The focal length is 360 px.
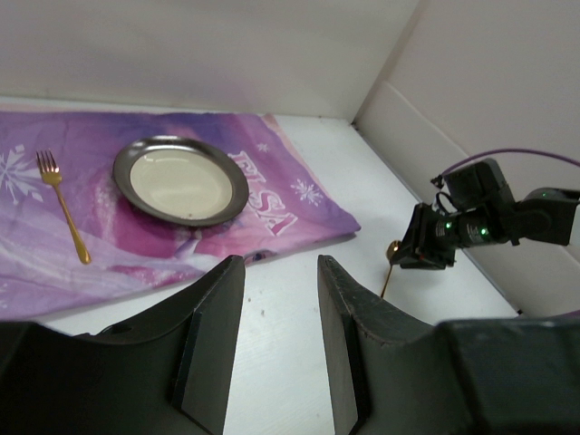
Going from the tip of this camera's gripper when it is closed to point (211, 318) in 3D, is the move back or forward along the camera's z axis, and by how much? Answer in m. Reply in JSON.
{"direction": "back", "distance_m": 0.057}

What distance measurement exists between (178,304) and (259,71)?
0.81 meters

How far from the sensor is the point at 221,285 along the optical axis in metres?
0.11

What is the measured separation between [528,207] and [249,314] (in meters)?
0.40

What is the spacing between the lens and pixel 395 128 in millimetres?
1018

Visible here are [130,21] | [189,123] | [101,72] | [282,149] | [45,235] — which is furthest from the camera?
[282,149]

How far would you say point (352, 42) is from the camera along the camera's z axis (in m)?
0.87

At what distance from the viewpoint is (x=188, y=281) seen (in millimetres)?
499

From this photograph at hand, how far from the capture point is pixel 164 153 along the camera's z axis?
0.64 meters

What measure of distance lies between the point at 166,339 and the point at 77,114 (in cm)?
70.5

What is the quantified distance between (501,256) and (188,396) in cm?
91.1

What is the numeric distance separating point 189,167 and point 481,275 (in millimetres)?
674

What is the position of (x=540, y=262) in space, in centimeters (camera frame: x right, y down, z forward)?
(53.8, 8.6, 76.1)

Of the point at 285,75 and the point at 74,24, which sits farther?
the point at 285,75

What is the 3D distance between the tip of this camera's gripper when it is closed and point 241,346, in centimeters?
35.6

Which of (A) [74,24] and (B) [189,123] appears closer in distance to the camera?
(A) [74,24]

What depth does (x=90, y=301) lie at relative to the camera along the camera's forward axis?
16.48 inches

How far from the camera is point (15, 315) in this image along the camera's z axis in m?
0.37

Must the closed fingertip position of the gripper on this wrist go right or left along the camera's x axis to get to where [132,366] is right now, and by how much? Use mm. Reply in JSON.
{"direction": "left", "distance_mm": 16}

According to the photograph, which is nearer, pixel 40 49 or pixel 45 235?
pixel 45 235

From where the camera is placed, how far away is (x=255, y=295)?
529mm

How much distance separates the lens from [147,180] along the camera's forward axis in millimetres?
579

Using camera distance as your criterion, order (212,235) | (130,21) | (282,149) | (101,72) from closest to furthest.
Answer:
1. (212,235)
2. (130,21)
3. (101,72)
4. (282,149)

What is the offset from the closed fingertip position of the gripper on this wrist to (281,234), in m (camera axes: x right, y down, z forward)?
(-0.014, 0.004, 0.473)

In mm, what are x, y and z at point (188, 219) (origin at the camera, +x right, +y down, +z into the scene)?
(-160, -4, 542)

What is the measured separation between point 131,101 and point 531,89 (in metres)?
0.83

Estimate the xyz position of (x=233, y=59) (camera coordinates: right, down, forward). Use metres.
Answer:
(-0.128, -0.351, 0.759)
